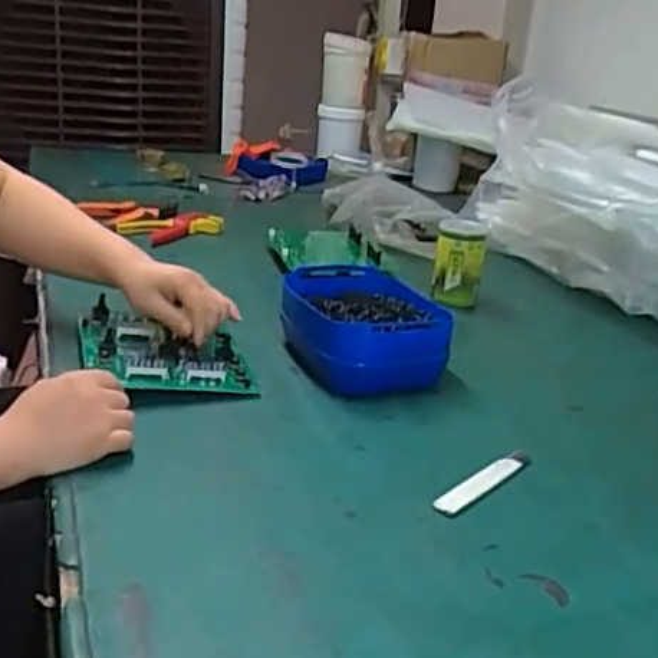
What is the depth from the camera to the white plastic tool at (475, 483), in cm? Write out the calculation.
Opposite edges: (438, 512), (525, 454)
Actual span across the view: about 9.2 cm
Span in pixels = sqrt((525 - 438)^2 + (512 - 454)^2) = 105 px
Focal length: about 840 px
Distance = focal length * actual span / span in pixels = 840 * 9.2 / 105 = 73.6 cm
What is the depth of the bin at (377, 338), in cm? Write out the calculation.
Opposite edges: (281, 326), (454, 326)
Actual span across the view: about 20.0 cm
Span in pixels = 454 - 281 = 173 px
Distance = focal length * actual span / span in pixels = 840 * 20.0 / 173 = 97.1 cm
